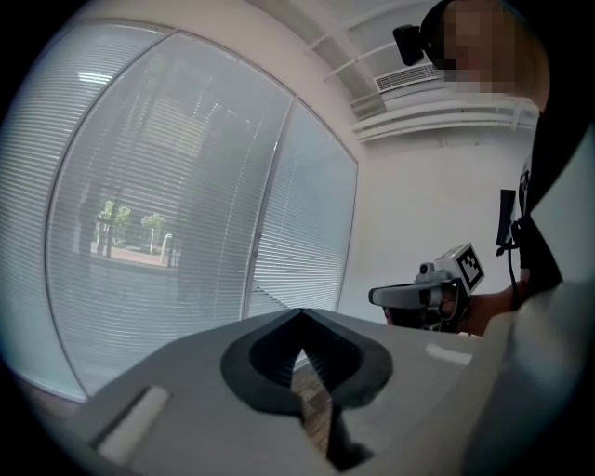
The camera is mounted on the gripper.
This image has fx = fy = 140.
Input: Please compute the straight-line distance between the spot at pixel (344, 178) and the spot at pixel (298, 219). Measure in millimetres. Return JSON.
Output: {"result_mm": 814}
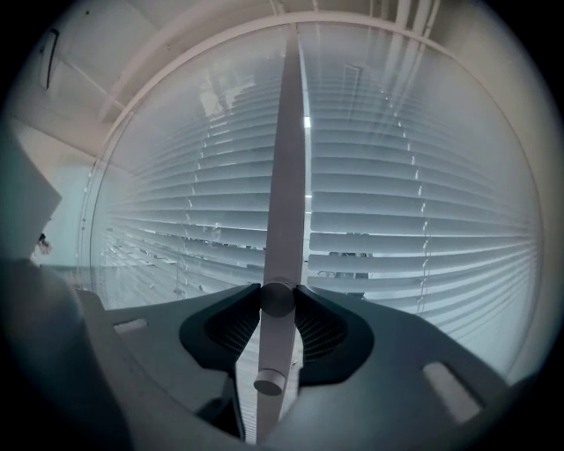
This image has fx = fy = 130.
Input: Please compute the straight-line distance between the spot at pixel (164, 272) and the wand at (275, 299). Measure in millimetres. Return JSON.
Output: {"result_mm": 234}
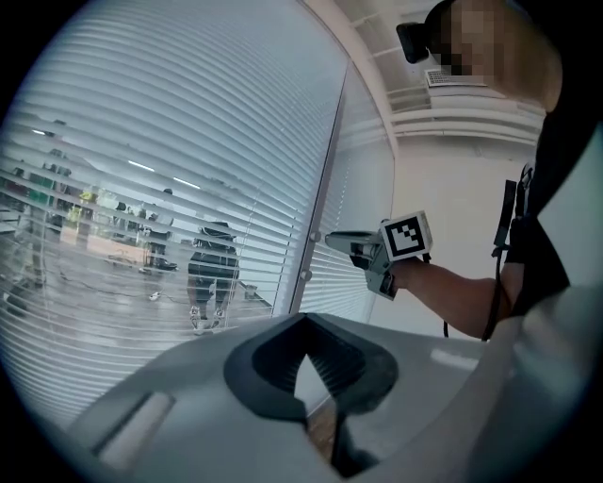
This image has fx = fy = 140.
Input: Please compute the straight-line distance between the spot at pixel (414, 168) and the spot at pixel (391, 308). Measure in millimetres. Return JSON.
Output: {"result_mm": 1185}
